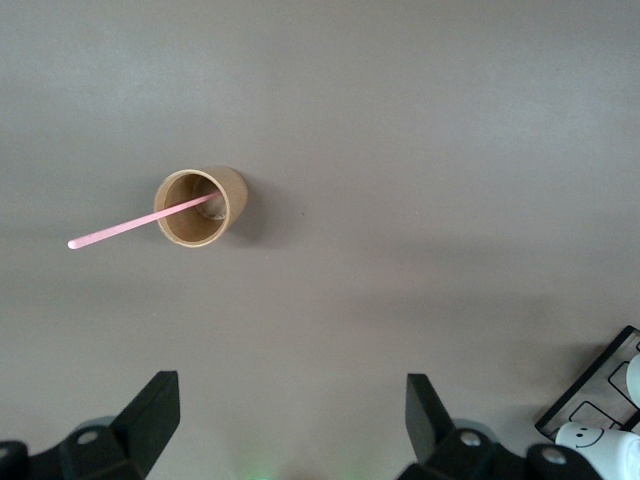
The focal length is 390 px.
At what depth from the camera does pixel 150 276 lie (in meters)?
0.55

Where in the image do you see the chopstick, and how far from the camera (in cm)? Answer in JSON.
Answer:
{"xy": [135, 224], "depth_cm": 35.6}

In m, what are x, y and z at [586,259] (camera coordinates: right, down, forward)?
(0.396, 0.027, 0.575)

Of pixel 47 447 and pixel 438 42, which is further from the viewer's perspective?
pixel 47 447

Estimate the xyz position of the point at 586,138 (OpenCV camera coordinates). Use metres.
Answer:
(0.366, -0.143, 0.532)

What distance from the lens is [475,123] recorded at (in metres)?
0.52

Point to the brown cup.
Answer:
(197, 205)

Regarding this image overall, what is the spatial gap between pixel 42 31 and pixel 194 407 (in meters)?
0.56

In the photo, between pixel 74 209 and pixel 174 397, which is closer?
pixel 174 397

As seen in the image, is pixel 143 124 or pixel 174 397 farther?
pixel 143 124

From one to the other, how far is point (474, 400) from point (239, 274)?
0.43 metres

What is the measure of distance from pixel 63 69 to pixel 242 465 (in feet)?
2.10

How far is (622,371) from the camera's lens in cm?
61.5

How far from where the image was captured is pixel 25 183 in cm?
51.5

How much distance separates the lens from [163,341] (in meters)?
0.58

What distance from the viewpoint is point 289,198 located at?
53.5cm

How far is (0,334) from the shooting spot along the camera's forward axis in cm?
56.4

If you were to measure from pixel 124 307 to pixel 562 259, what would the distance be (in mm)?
652

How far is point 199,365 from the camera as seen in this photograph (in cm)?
59.0
